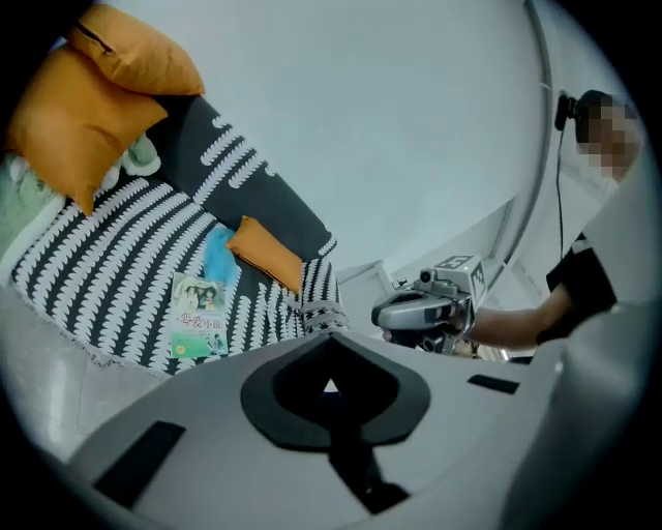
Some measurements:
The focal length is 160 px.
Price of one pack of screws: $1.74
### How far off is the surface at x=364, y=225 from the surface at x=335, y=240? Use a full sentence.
From the surface at x=335, y=240 to the surface at x=364, y=225 it is 0.192 metres.

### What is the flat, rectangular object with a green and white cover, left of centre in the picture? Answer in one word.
Book

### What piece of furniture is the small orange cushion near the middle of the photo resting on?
The small orange cushion is resting on the sofa.

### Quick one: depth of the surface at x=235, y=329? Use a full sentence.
The surface at x=235, y=329 has a depth from the camera of 0.403 metres.

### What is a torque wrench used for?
A torque wrench is used to tighten a bolt or nut to a specific torque.

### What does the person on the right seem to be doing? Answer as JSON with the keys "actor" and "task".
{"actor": "person", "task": "holding or operating a handheld gripper-like device"}

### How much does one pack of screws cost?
One pack of screws costs $1.74.

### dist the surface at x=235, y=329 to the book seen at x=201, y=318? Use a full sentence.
The surface at x=235, y=329 and the book seen at x=201, y=318 are 0.107 metres apart.

